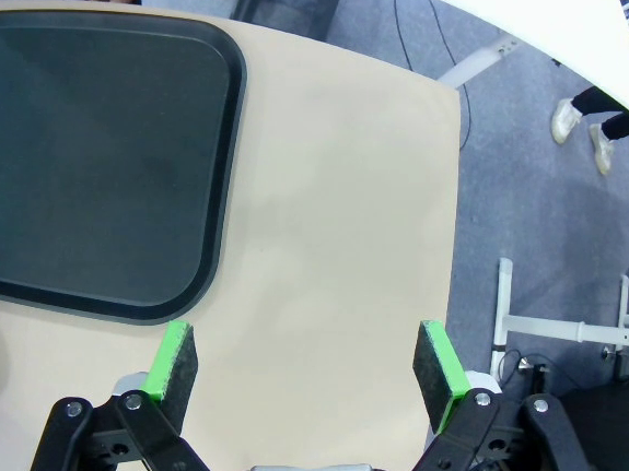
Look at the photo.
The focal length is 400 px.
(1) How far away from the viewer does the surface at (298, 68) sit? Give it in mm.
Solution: 349 mm
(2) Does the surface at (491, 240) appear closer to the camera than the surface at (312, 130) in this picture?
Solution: Nope
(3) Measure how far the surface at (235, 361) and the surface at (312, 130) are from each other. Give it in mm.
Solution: 212 mm
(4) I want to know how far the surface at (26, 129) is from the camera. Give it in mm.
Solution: 273 mm
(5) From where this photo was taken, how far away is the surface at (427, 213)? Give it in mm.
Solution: 375 mm
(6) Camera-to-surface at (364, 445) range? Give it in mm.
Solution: 339 mm
